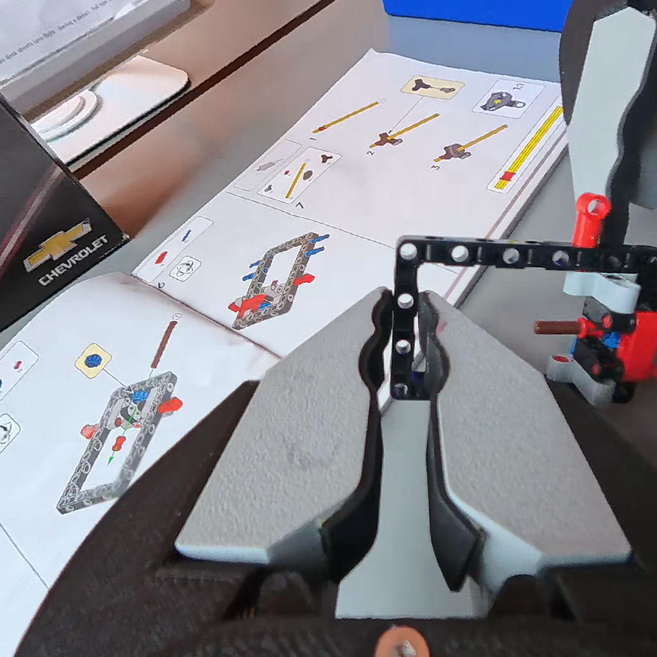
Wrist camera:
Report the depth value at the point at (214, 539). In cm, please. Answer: about 6.9 cm
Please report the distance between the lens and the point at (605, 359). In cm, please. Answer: about 12.5 cm
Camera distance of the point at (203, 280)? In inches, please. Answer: about 11.1 in
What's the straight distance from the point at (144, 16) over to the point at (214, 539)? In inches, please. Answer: about 16.4 in
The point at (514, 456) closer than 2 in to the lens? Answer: no
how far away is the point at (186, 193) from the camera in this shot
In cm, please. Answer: about 35.3 cm
